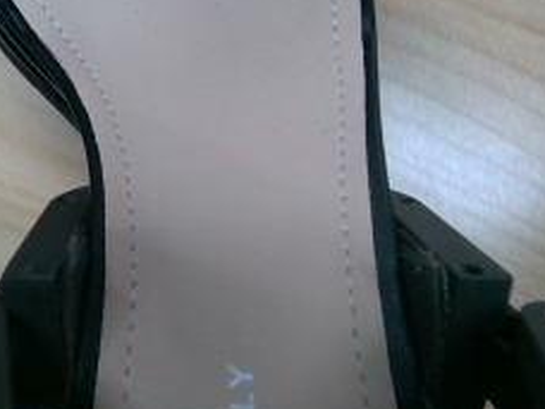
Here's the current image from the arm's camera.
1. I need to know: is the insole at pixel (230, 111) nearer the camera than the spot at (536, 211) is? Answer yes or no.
Yes.
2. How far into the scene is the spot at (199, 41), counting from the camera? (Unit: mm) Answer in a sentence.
The spot at (199, 41) is at a depth of 82 mm.
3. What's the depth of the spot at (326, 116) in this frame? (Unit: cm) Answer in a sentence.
From the lens, the spot at (326, 116) is about 8.4 cm away.
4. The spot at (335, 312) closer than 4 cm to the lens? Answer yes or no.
No.
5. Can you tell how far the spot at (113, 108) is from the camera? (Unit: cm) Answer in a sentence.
The spot at (113, 108) is at a depth of 7.9 cm.
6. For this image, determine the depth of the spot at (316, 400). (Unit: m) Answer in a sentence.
Looking through the camera, the spot at (316, 400) is about 0.075 m away.
